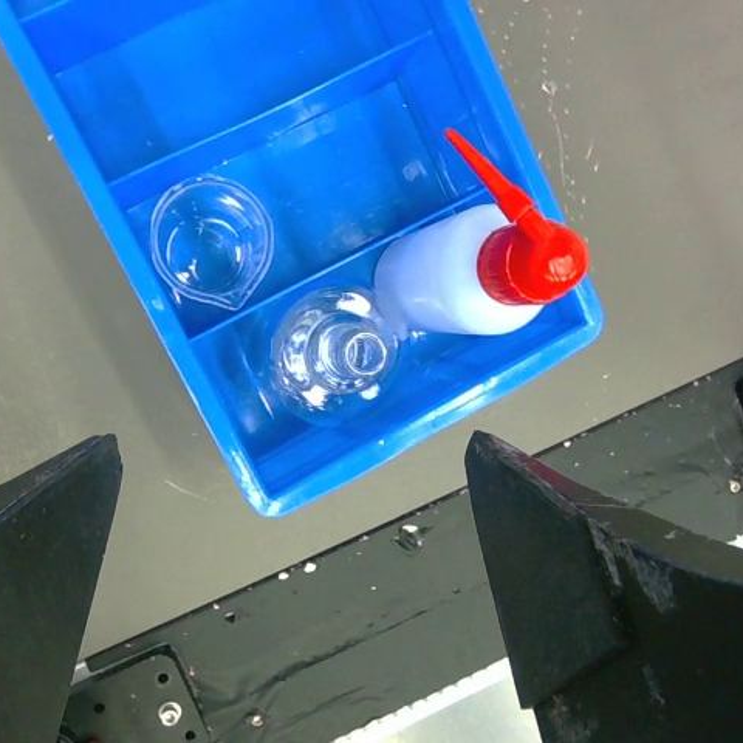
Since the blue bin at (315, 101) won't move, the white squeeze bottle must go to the left in the image to meet it.
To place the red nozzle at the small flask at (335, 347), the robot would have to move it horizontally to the left in the image.
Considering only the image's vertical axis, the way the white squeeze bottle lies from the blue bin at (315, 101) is down.
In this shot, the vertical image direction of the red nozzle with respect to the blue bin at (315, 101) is down.
